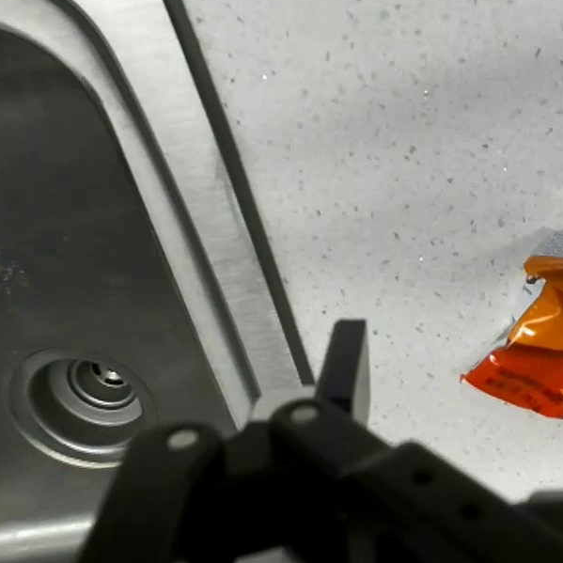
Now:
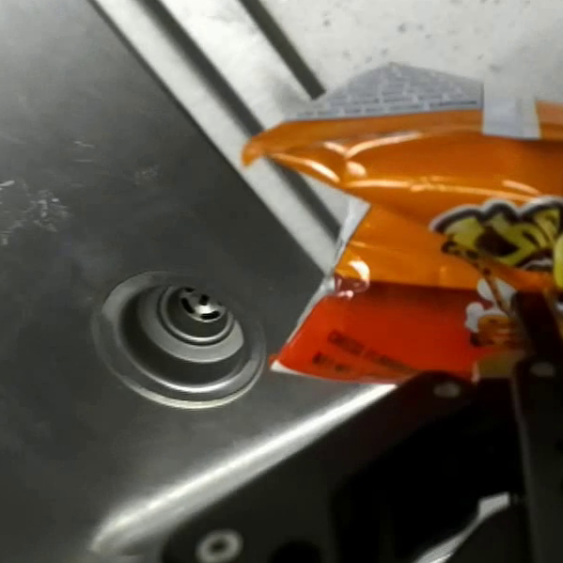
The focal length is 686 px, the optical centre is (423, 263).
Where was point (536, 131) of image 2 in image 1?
moved
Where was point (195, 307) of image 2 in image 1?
[105, 373]
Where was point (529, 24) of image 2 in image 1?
[460, 358]
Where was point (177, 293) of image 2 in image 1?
[93, 362]
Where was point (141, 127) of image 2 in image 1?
[126, 246]
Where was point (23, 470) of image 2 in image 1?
out of view
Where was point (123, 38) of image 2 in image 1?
[167, 267]
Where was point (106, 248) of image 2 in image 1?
[50, 320]
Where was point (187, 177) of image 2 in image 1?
[149, 293]
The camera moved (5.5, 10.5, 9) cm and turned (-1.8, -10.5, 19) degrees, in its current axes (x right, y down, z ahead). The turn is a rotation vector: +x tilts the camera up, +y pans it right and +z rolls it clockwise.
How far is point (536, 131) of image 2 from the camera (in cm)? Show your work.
In image 1: it moved, so can't triangulate
Depth ≈ 13.2 cm
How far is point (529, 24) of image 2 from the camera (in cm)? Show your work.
In image 1: (460, 358)
Lens distortion: small
Corrected for the turn = (460, 358) rotated by (1.8, 10.5, -19) degrees = (613, 300)
Shift in y = 300 - 24 = 276 px
Pixels from centre = 300 - 263 = 37 px
Depth = (focal length · move down - pixels from centre · move ahead) / shift = (686 · 10.5 - 37 · 9) / 276 = (7203 - 333) / 276 = 6870 / 276 = 24.9 cm
